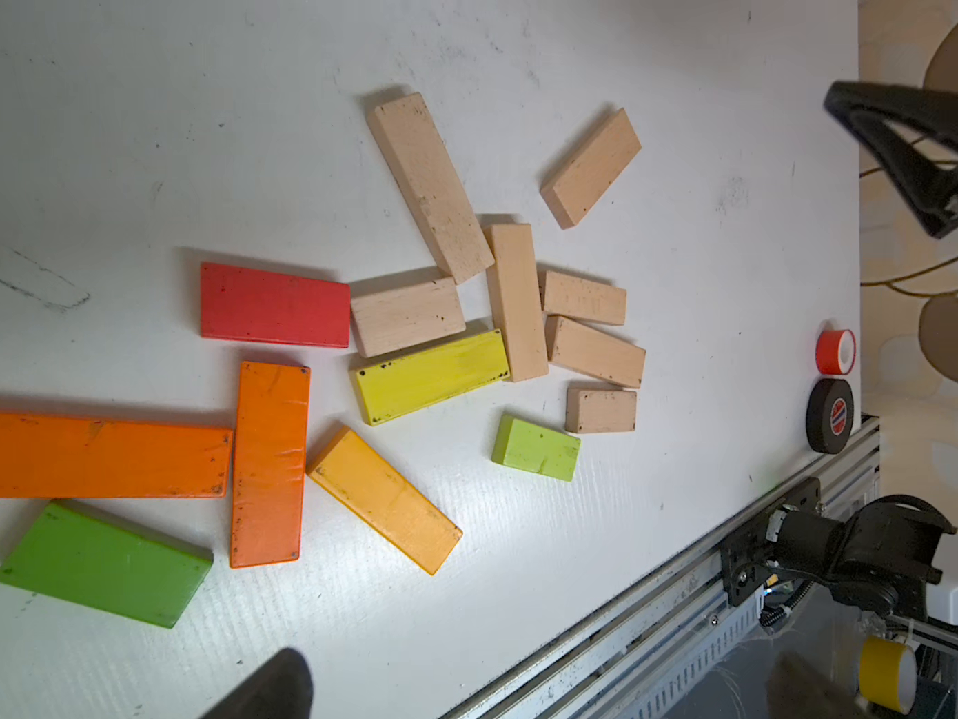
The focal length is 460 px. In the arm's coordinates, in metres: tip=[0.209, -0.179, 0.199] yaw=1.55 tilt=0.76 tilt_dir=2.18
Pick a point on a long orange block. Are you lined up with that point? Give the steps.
Long orange block: pixel (71, 453)
Where the gripper would land if it went straight down: (324, 502)
Offset right in the image ≈ -0.091 m
Offset up in the image ≈ 0.033 m
Image right, in the arm's axes = (cos(yaw), sin(yaw)) = (cos(1.55), sin(1.55)) = (0.021, 1.000)
Image up, in the arm's axes = (-sin(yaw), cos(yaw)) = (-1.000, 0.021)
Move = offset right × image right + offset up × image up = -0.091 × (0.021, 1.000) + 0.033 × (-1.000, 0.021) = (-0.035, -0.090) m
Goal = tip + move = (0.209, -0.179) + (-0.035, -0.090) = (0.174, -0.269) m
Length of the move = √((-0.035)² + (-0.090)²) = 0.097 m
Lined up (within 0.02 m)? 0.097 ≥ 0.02, so no
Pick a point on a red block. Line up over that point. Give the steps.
Red block: pixel (274, 305)
Where the gripper would land if it went straight down: (324, 502)
Offset right in the image ≈ -0.022 m
Offset up in the image ≈ 0.092 m
Image right, in the arm's axes = (cos(yaw), sin(yaw)) = (cos(1.55), sin(1.55)) = (0.021, 1.000)
Image up, in the arm's axes = (-sin(yaw), cos(yaw)) = (-1.000, 0.021)
Move = offset right × image right + offset up × image up = -0.022 × (0.021, 1.000) + 0.092 × (-1.000, 0.021) = (-0.092, -0.020) m
Goal = tip + move = (0.209, -0.179) + (-0.092, -0.020) = (0.117, -0.199) m
Length of the move = √((-0.092)² + (-0.020)²) = 0.094 m
Lined up already (within 0.02 m)? 0.094 ≥ 0.02, so no
